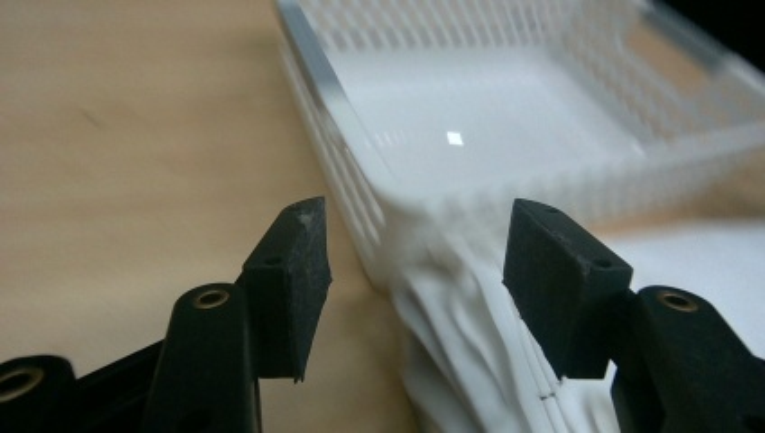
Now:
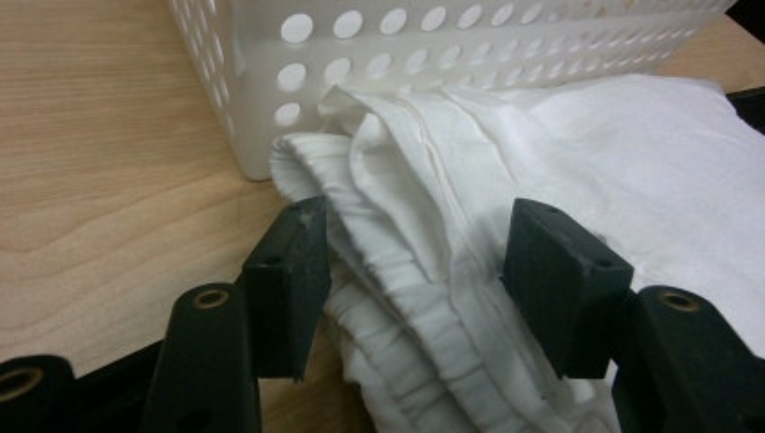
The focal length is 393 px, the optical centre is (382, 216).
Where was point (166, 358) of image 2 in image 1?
on the gripper
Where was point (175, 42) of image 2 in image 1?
[311, 160]
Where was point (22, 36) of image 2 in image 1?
[212, 162]
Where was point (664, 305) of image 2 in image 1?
on the gripper
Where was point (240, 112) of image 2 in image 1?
[382, 245]
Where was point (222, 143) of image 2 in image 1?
[350, 249]
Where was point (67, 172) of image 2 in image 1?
hidden
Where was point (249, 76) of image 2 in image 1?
[398, 230]
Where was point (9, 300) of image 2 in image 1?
hidden
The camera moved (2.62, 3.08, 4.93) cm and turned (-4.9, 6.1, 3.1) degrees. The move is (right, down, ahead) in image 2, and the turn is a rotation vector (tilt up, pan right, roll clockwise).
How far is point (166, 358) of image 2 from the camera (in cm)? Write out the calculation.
In image 1: it moves with the camera, so can't triangulate
Depth ≈ 5.5 cm
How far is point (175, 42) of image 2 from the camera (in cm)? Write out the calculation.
In image 1: (311, 160)
Lens distortion: small
With the camera's turn undone = (311, 160) rotated by (4.9, -6.1, -3.1) degrees = (261, 129)
Shift in y = 129 - 42 = 87 px
Pixels from centre = 129 - 216 = -87 px
Depth = (focal length · move down - pixels from centre · move ahead) / shift = (393 · 3.08 - (-87) · 4.93) / 87 = (1210.44 - (-428.91)) / 87 = 1639.35 / 87 = 18.8 cm
